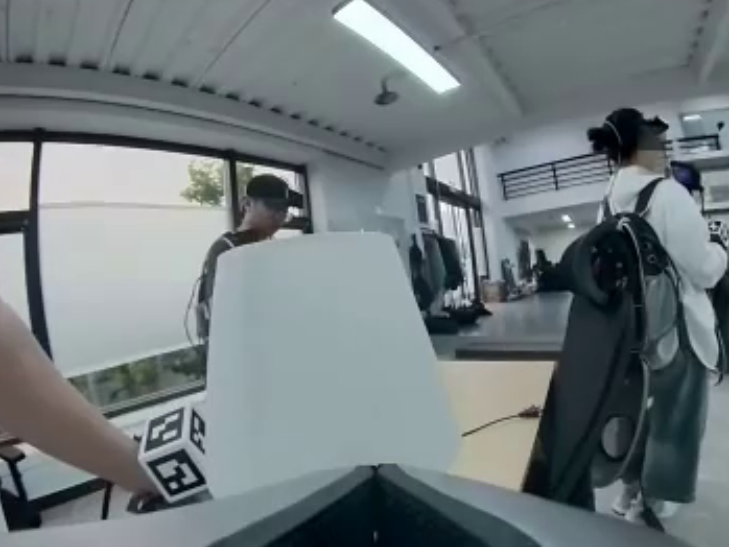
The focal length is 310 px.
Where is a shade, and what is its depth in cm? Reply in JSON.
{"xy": [320, 362], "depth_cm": 18.2}
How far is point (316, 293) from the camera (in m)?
0.19
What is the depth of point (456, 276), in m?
4.56
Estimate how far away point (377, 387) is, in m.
0.19
